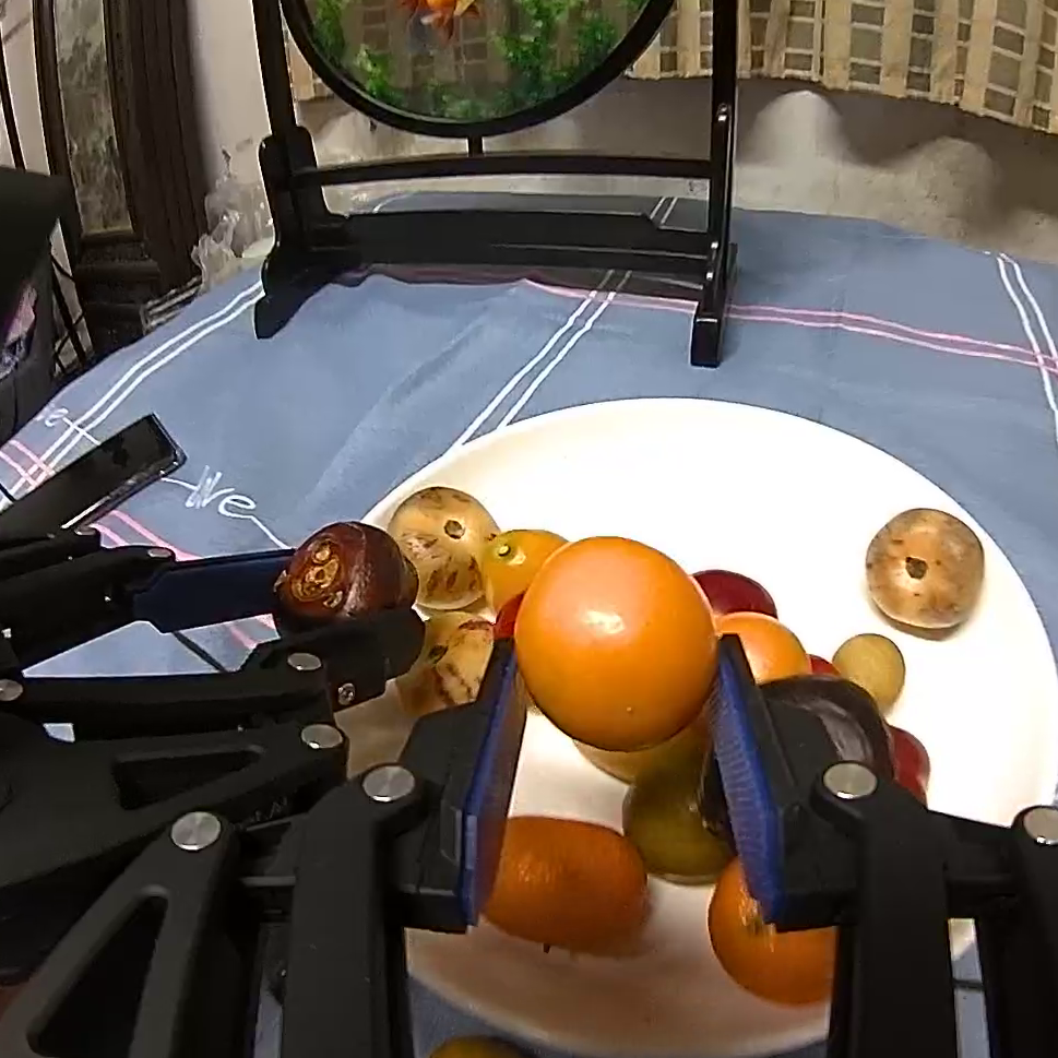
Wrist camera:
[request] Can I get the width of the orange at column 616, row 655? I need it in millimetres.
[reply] Close to 36 mm.
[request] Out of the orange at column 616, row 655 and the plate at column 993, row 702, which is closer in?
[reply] The orange.
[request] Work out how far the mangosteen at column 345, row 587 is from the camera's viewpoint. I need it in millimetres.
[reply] That's 159 mm.
